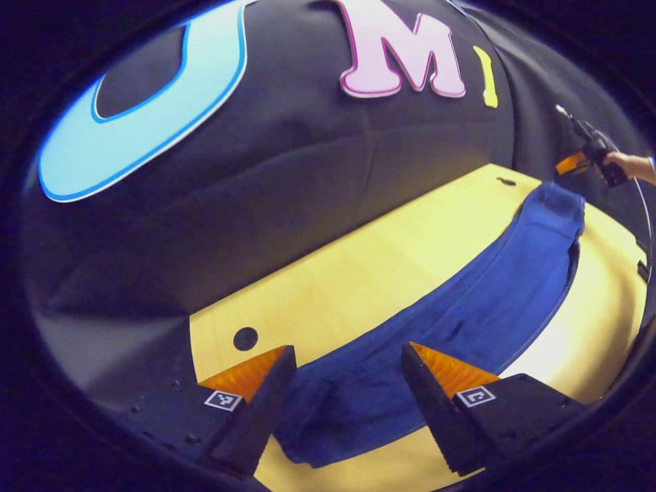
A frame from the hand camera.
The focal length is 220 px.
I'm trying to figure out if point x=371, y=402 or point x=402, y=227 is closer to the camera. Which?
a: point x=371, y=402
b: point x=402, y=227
a
